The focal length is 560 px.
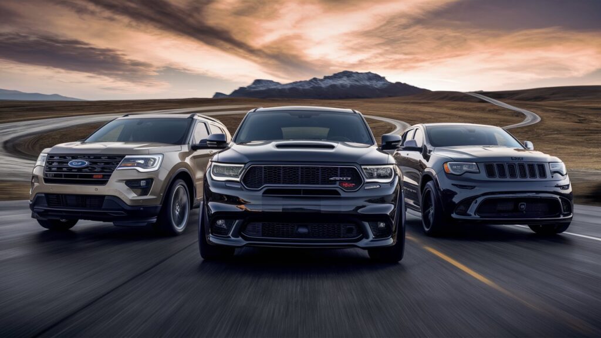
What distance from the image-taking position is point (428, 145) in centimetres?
986

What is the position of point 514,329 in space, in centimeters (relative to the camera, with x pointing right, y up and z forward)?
(154, -116, 400)

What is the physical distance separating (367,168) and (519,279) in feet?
6.27

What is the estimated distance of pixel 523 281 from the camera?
5.55 metres

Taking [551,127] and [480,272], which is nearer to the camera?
[480,272]

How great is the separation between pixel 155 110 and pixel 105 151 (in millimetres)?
69313

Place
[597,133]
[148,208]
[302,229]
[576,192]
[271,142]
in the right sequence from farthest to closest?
[597,133]
[576,192]
[148,208]
[271,142]
[302,229]

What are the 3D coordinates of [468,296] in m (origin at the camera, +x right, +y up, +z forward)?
(1.50, -1.13, 4.96)

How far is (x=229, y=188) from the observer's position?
5797mm

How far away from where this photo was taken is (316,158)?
5.75 metres

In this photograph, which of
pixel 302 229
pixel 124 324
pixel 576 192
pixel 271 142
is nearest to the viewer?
pixel 124 324

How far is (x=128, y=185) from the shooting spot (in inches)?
307

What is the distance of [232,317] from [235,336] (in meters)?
0.45

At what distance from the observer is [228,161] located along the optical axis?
594 cm

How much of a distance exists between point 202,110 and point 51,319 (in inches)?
2954

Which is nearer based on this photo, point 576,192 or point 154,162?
point 154,162

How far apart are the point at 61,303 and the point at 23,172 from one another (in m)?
20.7

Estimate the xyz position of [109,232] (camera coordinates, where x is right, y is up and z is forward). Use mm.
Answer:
(-3042, -1014, 8852)

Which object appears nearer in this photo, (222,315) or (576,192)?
(222,315)

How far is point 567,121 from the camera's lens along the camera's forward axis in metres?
71.7

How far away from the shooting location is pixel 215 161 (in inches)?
241

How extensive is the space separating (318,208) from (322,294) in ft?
3.15

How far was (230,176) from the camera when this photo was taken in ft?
19.2
